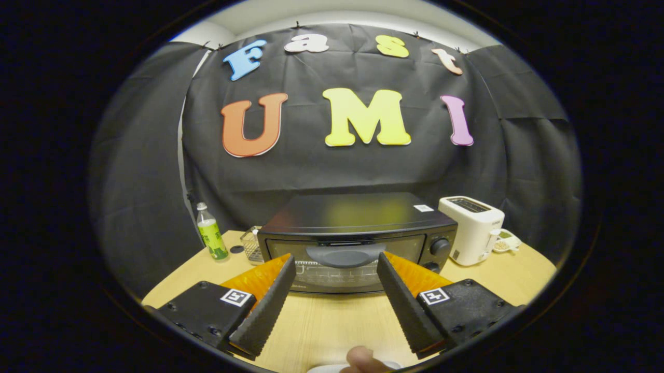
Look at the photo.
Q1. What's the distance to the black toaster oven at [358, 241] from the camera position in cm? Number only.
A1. 22.2

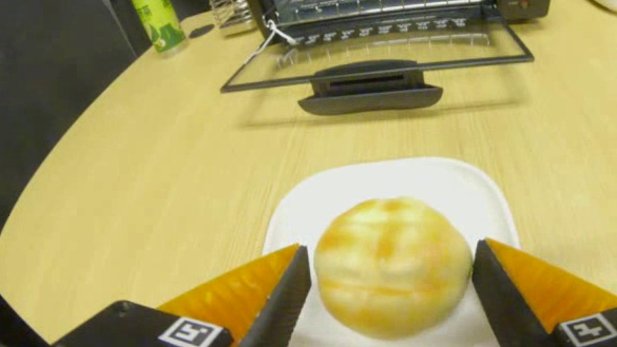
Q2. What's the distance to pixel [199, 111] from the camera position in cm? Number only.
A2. 35.6

